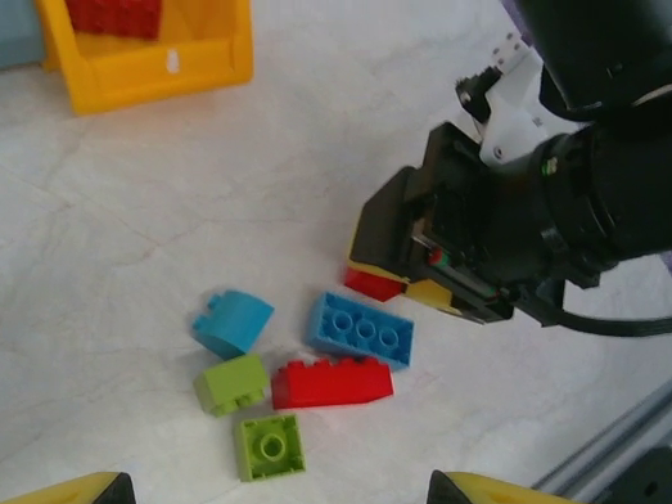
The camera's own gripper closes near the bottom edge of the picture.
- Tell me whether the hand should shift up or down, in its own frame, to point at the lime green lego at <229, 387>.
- Down.
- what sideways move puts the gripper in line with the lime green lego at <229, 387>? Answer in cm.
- Left by 2.5 cm.
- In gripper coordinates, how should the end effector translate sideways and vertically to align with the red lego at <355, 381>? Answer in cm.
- Right by 4.3 cm, down by 8.9 cm.
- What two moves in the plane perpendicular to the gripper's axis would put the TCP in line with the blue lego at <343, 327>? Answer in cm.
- Right by 4.0 cm, down by 7.3 cm.
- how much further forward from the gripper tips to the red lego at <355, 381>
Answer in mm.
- 170 mm.
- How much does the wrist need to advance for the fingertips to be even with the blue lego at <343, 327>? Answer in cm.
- 20.5 cm.
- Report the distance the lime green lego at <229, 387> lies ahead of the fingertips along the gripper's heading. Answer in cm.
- 14.7 cm.
